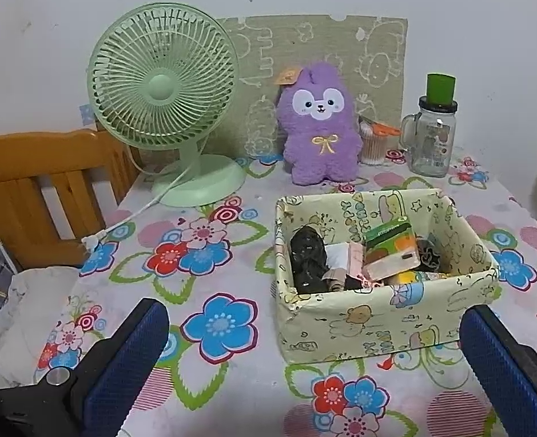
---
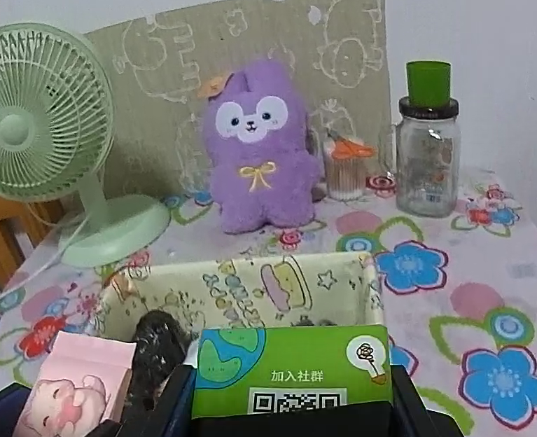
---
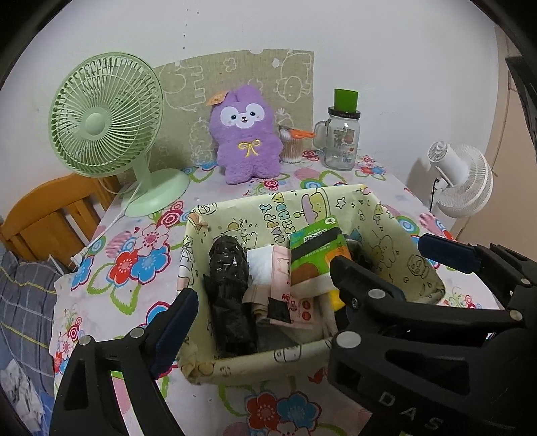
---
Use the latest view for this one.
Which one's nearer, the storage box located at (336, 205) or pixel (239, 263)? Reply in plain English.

Between the storage box located at (336, 205) and pixel (239, 263), the lens is nearest to pixel (239, 263).

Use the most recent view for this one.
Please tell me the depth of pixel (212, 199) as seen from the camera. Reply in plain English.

The distance from the camera to pixel (212, 199) is 38 cm.

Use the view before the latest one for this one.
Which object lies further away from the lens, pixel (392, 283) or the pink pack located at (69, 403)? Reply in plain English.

In terms of distance to the camera, between pixel (392, 283) and the pink pack located at (69, 403) the larger belongs to pixel (392, 283).

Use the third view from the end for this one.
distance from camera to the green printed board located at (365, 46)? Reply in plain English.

From the lens, the green printed board located at (365, 46) is about 60 cm away.

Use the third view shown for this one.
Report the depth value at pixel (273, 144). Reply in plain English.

The range from the camera to pixel (273, 144) is 39 cm.

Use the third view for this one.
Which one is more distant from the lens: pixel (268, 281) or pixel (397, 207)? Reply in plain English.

From the camera's viewpoint, the farther of pixel (268, 281) and pixel (397, 207) is pixel (397, 207).

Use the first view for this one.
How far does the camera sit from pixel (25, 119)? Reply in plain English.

In camera coordinates, pixel (25, 119) has a depth of 66 cm.

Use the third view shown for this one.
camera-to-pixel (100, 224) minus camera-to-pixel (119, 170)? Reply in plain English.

Relative to pixel (119, 170), pixel (100, 224) is further back by 7 cm.

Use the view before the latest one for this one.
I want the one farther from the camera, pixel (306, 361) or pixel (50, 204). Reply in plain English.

Given pixel (306, 361) and pixel (50, 204), the farther one from the lens is pixel (50, 204).

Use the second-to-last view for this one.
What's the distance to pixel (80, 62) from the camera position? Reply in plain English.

From the lens, pixel (80, 62) is about 40 cm away.

